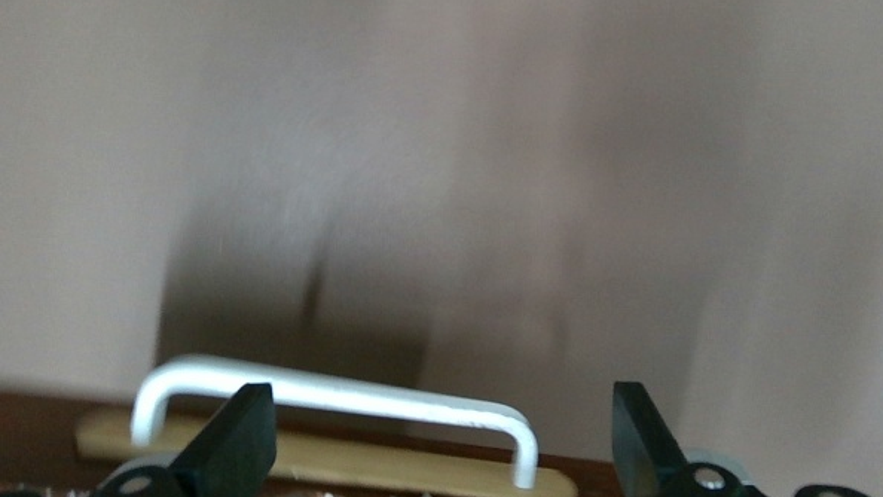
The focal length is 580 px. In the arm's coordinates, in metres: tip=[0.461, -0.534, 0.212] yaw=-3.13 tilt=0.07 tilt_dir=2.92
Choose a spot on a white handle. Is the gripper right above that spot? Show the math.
White handle: at (186, 374)
Going straight down, the gripper lands at: (443, 239)
Offset right in the image ~ -0.120 m
Offset up in the image ~ -0.037 m
Image right, in the arm's axes = (cos(yaw), sin(yaw)) = (cos(-3.13), sin(-3.13)) = (-1.000, -0.012)
Image up, in the arm's axes = (-sin(yaw), cos(yaw)) = (0.012, -1.000)
Move = offset right * image right + offset up * image up = -0.120 * (-1.000, -0.012) + (-0.037) * (0.012, -1.000) = (0.120, 0.038) m
Target = tip + move = (0.461, -0.534) + (0.120, 0.038) = (0.581, -0.496) m
Length of the move = sqrt(0.120**2 + 0.038**2) = 0.126 m
Lined up (within 0.02 m)? 0.126 >= 0.02, so no
